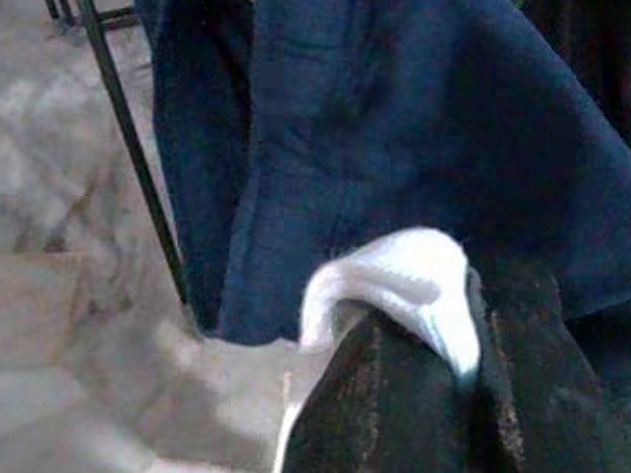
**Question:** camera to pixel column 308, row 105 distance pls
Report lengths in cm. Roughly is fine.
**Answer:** 22

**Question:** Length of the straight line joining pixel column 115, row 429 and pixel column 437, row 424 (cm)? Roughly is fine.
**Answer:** 88

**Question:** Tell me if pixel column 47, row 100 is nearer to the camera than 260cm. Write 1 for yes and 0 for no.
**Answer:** 1

